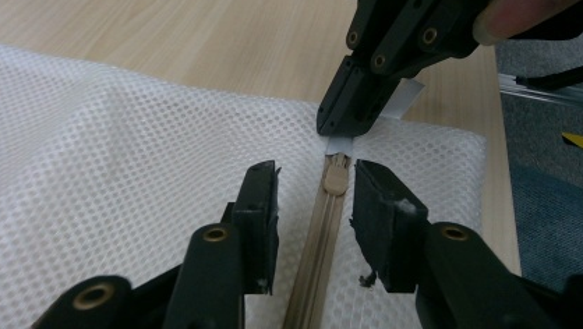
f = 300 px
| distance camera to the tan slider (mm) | 141 |
